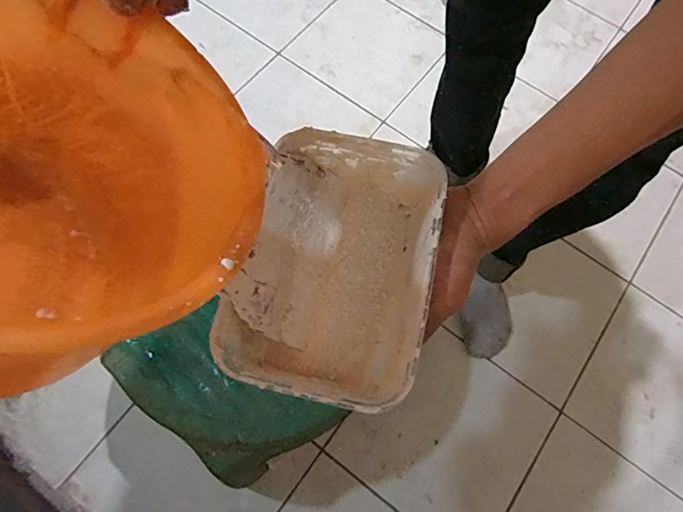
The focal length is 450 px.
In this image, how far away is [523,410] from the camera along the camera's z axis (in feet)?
2.57

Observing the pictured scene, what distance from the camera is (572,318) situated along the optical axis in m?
0.84

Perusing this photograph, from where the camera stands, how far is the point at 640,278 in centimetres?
84.9

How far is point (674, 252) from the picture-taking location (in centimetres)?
87.2

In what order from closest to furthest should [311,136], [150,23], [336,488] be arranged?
[150,23] → [311,136] → [336,488]

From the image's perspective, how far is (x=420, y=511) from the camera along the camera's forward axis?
2.362 feet

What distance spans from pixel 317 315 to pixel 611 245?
818 millimetres

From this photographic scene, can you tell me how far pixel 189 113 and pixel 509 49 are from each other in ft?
1.77

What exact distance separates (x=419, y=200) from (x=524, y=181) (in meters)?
0.07

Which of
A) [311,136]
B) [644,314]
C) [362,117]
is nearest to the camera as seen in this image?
[311,136]

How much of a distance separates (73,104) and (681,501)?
0.99 m

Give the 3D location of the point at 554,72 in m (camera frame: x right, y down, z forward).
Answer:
(0.491, -0.423, 1.025)

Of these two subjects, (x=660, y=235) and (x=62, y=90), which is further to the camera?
(x=660, y=235)

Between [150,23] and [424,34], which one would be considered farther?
[424,34]

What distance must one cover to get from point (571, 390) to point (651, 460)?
0.17 meters

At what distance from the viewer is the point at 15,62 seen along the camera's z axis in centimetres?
17.9

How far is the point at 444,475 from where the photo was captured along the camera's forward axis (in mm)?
744

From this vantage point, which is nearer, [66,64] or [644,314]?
[66,64]

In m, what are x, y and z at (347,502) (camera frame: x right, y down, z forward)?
(0.010, 0.396, 0.727)

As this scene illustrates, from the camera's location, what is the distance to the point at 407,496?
2.384ft

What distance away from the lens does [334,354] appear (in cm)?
28.8

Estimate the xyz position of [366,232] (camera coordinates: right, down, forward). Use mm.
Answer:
(17, -16, 309)

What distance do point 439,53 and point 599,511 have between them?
94.0 centimetres
